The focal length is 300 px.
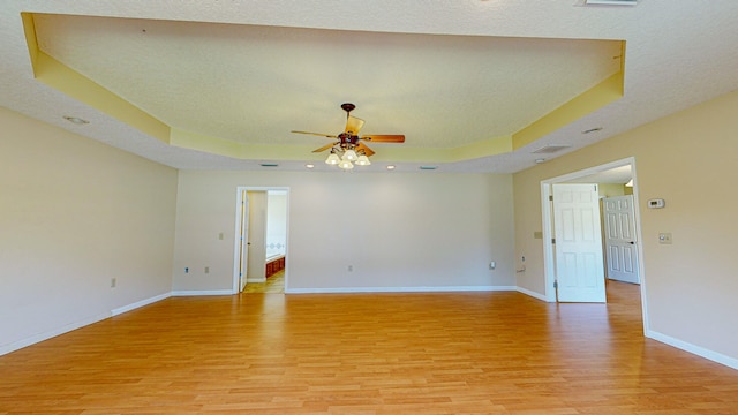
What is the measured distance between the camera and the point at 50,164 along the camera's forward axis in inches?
133

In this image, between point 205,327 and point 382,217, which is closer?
point 205,327

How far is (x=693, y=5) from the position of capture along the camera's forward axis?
1633 millimetres

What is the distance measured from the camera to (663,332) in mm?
3221

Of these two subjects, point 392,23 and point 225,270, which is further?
point 225,270

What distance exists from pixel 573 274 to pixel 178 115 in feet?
21.3

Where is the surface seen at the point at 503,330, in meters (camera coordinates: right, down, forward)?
(1.66, 1.52, 3.66)

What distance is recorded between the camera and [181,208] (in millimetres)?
5684

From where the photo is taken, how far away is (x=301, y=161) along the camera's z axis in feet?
16.9

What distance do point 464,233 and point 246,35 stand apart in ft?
16.9

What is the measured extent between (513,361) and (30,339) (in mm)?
4978

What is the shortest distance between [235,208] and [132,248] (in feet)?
5.60

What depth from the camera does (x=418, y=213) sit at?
6051 millimetres

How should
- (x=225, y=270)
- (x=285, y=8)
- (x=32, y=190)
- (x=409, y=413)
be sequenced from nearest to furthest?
(x=285, y=8), (x=409, y=413), (x=32, y=190), (x=225, y=270)

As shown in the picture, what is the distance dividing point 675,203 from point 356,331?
374 cm

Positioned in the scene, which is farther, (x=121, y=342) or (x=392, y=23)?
(x=121, y=342)

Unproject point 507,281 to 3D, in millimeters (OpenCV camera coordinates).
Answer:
(2833, 1516, 6051)

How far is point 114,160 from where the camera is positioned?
4258 millimetres

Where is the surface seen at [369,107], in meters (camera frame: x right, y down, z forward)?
(0.01, -1.14, 3.38)

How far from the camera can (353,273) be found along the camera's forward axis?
591 centimetres

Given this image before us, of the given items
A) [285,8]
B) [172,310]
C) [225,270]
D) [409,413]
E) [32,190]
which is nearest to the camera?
[285,8]

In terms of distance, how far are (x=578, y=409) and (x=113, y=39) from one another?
14.0 ft

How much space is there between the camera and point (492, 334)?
351 centimetres
